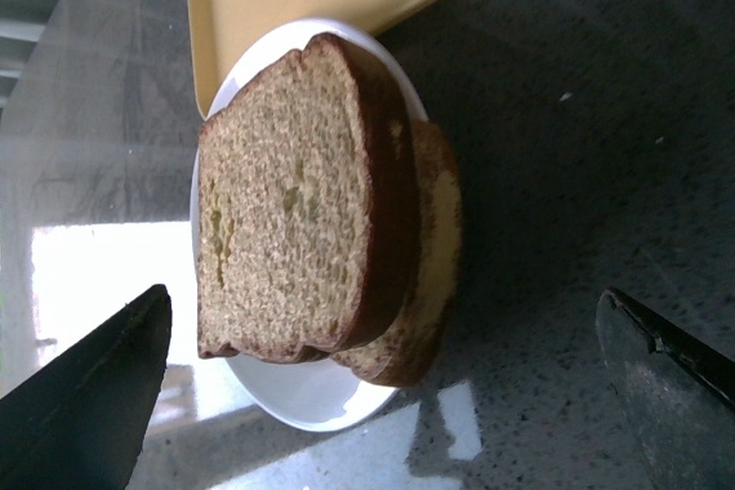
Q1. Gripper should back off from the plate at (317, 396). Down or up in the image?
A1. up

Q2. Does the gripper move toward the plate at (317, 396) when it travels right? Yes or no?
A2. no

